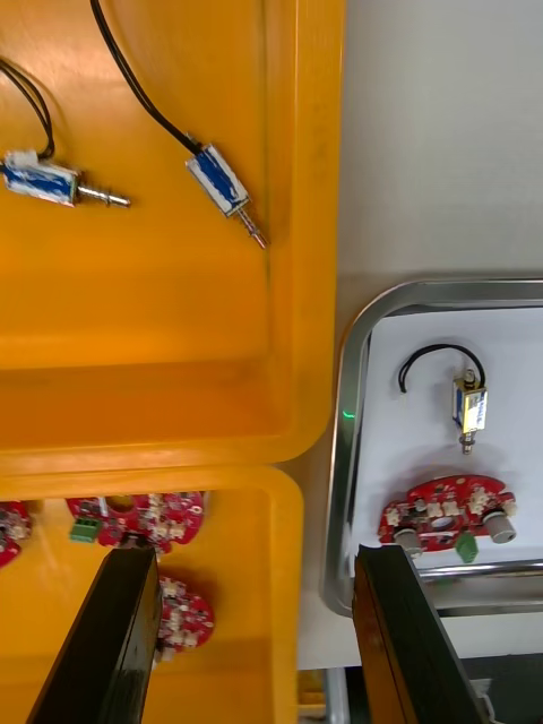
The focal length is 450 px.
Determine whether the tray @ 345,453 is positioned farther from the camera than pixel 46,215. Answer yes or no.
Yes

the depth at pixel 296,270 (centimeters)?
Close to 16.2 cm.

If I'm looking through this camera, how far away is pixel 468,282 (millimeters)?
About 208 mm.

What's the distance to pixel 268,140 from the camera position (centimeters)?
The camera is 20.1 cm from pixel 268,140.

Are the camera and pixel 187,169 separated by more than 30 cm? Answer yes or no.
No

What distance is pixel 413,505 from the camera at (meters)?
I'd estimate 0.293 m.

